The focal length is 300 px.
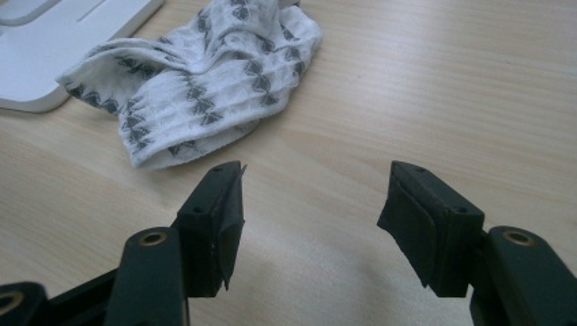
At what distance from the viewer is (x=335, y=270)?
0.123 meters

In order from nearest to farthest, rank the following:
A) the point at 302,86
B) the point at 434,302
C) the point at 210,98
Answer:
1. the point at 434,302
2. the point at 210,98
3. the point at 302,86

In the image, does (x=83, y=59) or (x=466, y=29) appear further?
(x=466, y=29)

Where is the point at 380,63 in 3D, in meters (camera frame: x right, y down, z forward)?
(0.064, -0.070, 0.206)

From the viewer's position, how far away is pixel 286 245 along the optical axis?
13.1 cm

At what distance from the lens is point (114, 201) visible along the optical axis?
15.0 centimetres

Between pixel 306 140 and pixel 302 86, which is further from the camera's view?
pixel 302 86

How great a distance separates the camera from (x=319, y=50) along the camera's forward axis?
219 mm

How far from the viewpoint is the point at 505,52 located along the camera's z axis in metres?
0.206

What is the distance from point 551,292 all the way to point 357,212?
3.56 inches

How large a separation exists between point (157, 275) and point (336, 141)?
4.97 inches

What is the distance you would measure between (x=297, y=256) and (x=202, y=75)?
4.36 inches

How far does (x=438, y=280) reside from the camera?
0.069 meters

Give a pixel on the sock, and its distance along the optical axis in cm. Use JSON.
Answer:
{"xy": [204, 82], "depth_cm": 15.7}

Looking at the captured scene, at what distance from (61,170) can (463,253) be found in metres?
0.193

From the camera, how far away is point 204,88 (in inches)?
6.10

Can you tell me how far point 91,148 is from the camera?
0.172 meters

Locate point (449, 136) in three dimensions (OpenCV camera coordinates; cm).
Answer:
(8.9, -1.5, 16.3)
